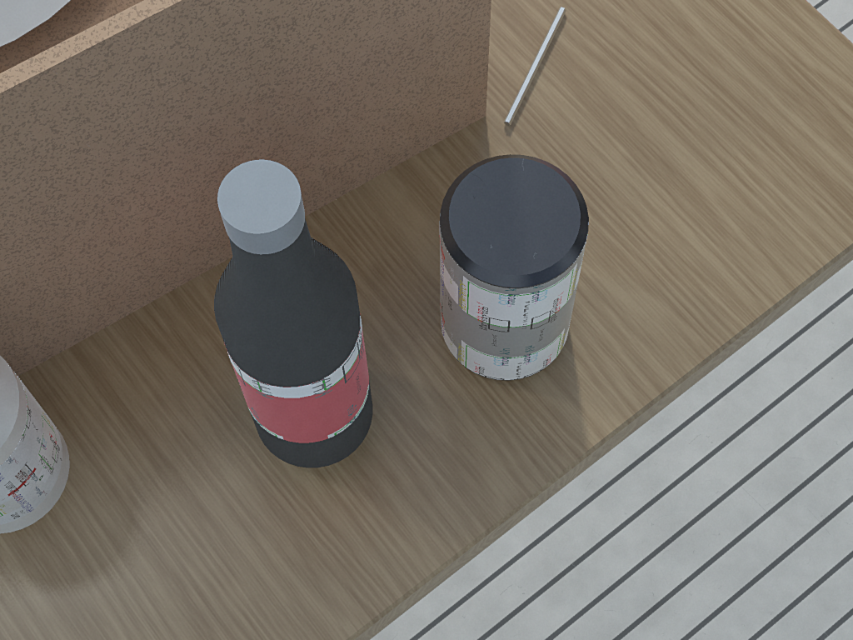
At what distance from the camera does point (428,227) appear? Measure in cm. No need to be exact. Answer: 78 cm
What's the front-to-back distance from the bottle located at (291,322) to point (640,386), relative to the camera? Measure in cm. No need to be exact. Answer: 16 cm
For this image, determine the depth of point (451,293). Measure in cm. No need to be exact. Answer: 67 cm
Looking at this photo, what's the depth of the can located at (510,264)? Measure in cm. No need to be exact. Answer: 63 cm
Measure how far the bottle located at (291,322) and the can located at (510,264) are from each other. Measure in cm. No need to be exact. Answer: 11 cm
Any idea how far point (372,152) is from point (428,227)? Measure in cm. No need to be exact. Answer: 5 cm
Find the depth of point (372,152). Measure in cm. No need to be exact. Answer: 76 cm
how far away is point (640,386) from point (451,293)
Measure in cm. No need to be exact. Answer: 12 cm
